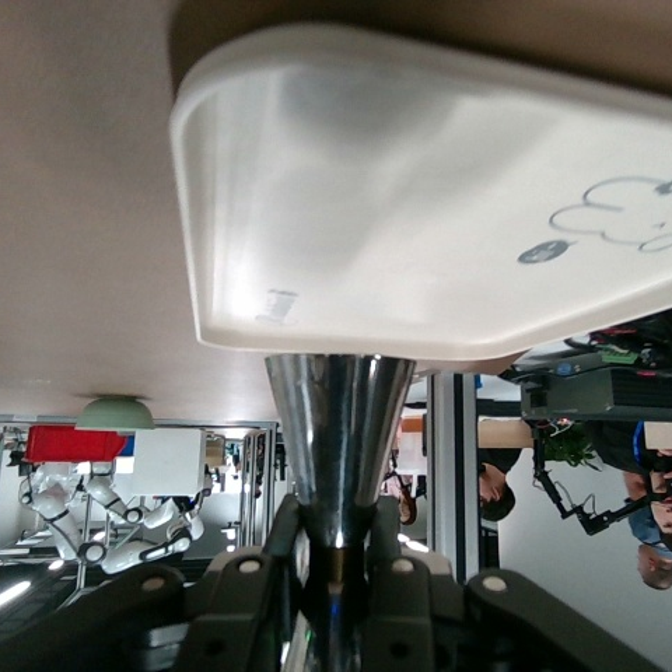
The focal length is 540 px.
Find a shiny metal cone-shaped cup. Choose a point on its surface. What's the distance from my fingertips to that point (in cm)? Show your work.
Where the fingertips would meet: at (338, 547), depth ≈ 16.4 cm
Shiny metal cone-shaped cup: at (338, 402), depth ≈ 14.0 cm
Forward = object depth - fingertip depth = 14.0 - 16.4 = -2.4 cm
Right of the fingertips ≈ 0.1 cm
Down from the fingertips ≈ -4.7 cm
Total distance = √(forward² + right² + down²) = √((-2.4)² + 0.1² + (-4.7)²) = 5.3 cm
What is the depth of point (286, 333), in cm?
38.3
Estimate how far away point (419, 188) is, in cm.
17.0
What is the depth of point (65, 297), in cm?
30.7
